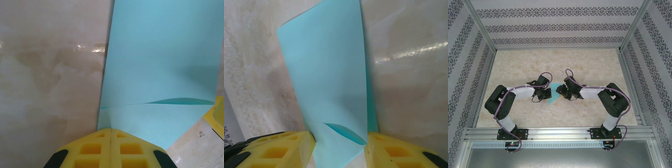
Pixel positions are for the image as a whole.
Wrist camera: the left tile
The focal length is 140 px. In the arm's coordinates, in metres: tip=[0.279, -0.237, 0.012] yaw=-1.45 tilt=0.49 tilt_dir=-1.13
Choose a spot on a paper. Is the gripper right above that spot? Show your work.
Paper: pixel (157, 70)
Where the gripper would land: (110, 134)
Offset right in the picture: about 0.035 m
Offset up in the picture: about 0.042 m
Picture right, in the arm's axes = (cos(yaw), sin(yaw)) = (cos(-1.45), sin(-1.45)) = (0.121, -0.993)
Picture up, in the arm's axes = (-sin(yaw), cos(yaw)) = (0.993, 0.121)
Move = offset right * picture right + offset up * picture up = 0.035 * (0.121, -0.993) + 0.042 * (0.993, 0.121) = (0.046, -0.030) m
New position = tip + move = (0.279, -0.237) + (0.046, -0.030) = (0.325, -0.267) m
Length of the move = sqrt(0.046^2 + (-0.030)^2) = 0.055 m
Lined up (within 0.02 m)? 0.055 >= 0.02, so no
